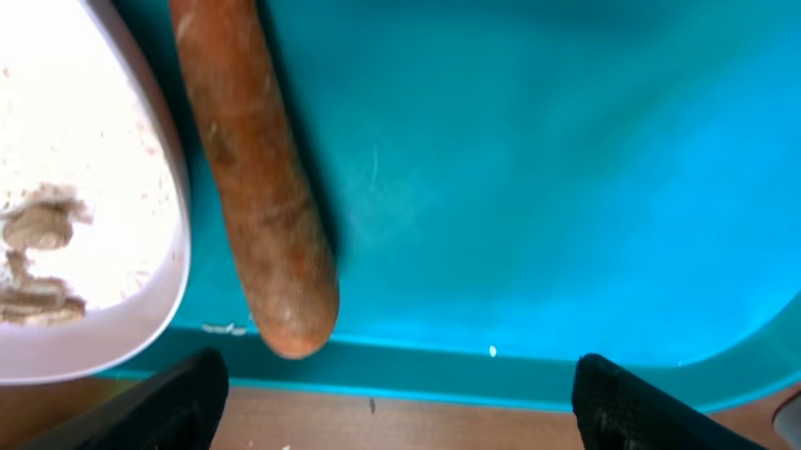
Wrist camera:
### sideways offset the carrot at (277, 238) vs gripper
Report lengths in centimeters. Round it.
left: 3 centimeters

### Across and up/down, how far is the teal tray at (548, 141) from where the TCP is pointing? Report lengths in centimeters. Round it.
right: 4 centimeters, then up: 4 centimeters

### The white bowl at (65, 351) sideways from the fingers: how far? Report lengths in centimeters. Round it.
left: 12 centimeters

### Tell me the distance from the viewpoint to the white bowl. Report lengths in centimeters. Round it.
~15 centimeters

